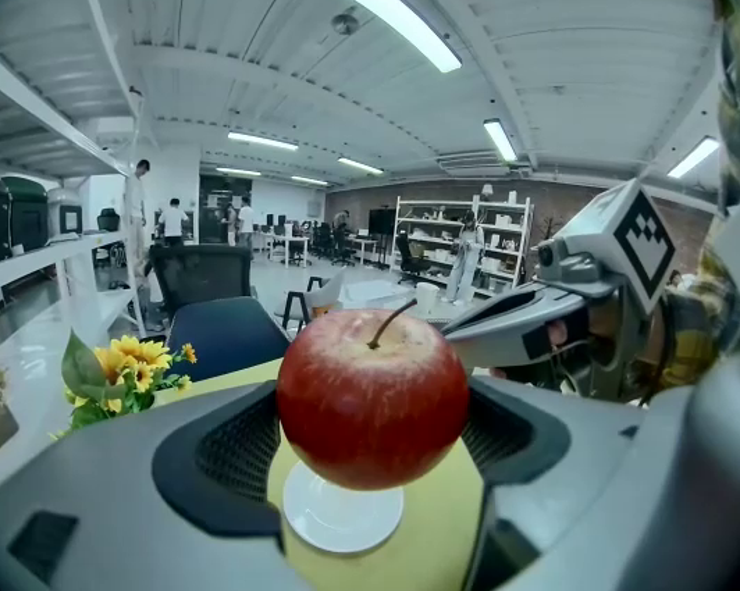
the apple @ (373, 395) camera range (metres):
0.05
which farther the surface at (548, 312) or the surface at (362, 296):
surface at (362, 296)
the surface at (202, 125) distance from lens (metres):
2.55
dist the apple @ (373, 395) to the surface at (429, 103) (metres):
3.43
the surface at (406, 210) distance from lens (metres):
4.92
distance from the surface at (530, 118) to the surface at (362, 296) (metres):
3.25
